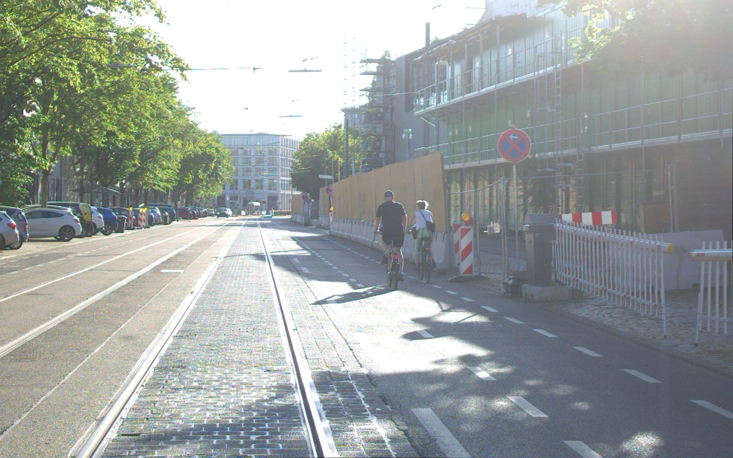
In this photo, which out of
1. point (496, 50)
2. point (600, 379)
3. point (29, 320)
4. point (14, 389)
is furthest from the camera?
point (496, 50)

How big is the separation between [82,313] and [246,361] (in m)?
6.14

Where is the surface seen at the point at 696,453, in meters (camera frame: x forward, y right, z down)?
(8.44, 2.15, 1.47)

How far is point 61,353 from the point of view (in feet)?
44.1

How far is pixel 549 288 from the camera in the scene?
21.5 metres

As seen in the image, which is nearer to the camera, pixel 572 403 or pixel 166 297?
pixel 572 403

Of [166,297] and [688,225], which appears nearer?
[166,297]

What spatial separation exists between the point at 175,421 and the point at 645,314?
10.8 m

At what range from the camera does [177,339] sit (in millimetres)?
15486

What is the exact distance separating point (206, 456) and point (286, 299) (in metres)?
13.4

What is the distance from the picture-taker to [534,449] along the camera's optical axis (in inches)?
333

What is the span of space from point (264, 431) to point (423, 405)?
1.69 m

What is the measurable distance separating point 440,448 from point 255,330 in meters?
7.98

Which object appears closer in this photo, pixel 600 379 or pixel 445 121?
pixel 600 379

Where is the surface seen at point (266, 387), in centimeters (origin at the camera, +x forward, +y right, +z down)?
(1118, -83, 139)

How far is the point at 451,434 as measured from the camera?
906 cm

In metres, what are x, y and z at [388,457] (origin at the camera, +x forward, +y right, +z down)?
(8.17, 0.15, 1.45)

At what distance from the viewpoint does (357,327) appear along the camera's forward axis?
16.8m

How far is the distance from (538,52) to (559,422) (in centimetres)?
4205

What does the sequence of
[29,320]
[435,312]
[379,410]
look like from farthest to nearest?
[435,312] → [29,320] → [379,410]

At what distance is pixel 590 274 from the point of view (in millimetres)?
19410

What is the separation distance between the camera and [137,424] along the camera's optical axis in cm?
928

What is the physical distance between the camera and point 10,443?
27.3 feet
